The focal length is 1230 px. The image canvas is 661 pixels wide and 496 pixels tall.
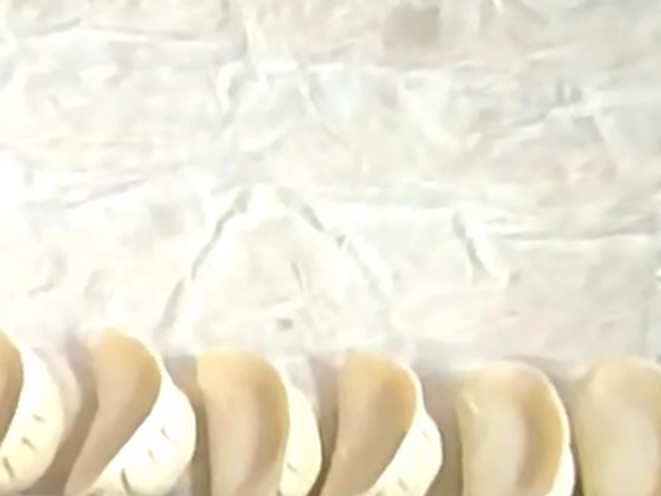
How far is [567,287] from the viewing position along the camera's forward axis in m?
0.39

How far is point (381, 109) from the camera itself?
43.4 cm

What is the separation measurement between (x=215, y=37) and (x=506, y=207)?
0.397 feet

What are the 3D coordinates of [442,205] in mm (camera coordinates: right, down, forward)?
(36, -14, 409)

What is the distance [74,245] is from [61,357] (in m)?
0.04

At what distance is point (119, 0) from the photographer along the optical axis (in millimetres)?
452

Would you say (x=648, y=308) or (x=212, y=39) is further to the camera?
(x=212, y=39)

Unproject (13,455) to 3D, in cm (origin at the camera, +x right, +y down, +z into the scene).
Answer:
(-8.4, 5.5, 32.0)

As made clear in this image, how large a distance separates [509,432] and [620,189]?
0.12 metres

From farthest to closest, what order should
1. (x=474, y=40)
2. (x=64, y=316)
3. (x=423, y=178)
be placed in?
(x=474, y=40) → (x=423, y=178) → (x=64, y=316)

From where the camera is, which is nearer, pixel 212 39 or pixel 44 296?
pixel 44 296

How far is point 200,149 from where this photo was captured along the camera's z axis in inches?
16.23

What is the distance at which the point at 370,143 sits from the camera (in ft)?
1.39

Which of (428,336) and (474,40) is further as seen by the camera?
(474,40)

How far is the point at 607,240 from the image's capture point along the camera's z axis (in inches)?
16.01

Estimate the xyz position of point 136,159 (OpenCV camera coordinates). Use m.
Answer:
(-0.064, -0.029, 0.406)

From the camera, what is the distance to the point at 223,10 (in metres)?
0.45

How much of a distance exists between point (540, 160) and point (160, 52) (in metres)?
0.14

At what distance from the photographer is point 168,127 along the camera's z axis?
0.42m

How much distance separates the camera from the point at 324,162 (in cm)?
41.6

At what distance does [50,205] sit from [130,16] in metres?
0.09

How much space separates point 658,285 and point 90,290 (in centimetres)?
17.9

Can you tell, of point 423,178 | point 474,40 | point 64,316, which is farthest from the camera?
point 474,40
